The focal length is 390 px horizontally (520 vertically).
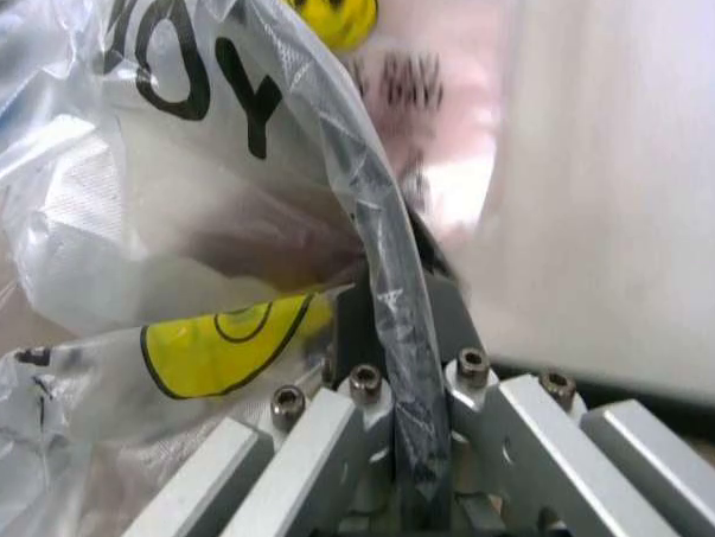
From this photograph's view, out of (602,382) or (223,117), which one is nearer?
(223,117)

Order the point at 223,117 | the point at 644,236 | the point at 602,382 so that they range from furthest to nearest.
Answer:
the point at 602,382, the point at 644,236, the point at 223,117

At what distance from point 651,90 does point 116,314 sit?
403 mm

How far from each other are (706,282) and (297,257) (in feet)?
1.43

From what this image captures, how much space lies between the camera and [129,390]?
0.12m

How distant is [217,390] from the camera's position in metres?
0.12

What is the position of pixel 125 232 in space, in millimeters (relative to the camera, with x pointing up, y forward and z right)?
(8, 120, -74)

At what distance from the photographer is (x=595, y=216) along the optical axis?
1.255 feet

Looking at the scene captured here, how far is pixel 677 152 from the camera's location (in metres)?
0.34

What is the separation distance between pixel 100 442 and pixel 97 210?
2.37 inches

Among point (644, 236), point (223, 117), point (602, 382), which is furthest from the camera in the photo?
point (602, 382)

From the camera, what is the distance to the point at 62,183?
0.390 feet

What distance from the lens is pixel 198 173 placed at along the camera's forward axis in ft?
0.40

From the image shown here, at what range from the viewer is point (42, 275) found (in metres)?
0.12

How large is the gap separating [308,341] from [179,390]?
0.143 ft

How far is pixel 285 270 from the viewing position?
0.435 ft

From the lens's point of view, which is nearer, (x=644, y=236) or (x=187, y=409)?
(x=187, y=409)

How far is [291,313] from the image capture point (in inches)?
4.84

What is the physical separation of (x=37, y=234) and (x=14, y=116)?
29 millimetres

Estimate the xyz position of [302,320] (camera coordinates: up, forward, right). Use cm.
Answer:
(-1.3, 12.4, -1.8)

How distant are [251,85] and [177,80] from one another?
2.2 cm

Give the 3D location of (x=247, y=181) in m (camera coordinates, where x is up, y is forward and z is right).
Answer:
(0.021, 0.122, -0.035)

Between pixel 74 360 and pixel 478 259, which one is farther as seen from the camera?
pixel 478 259
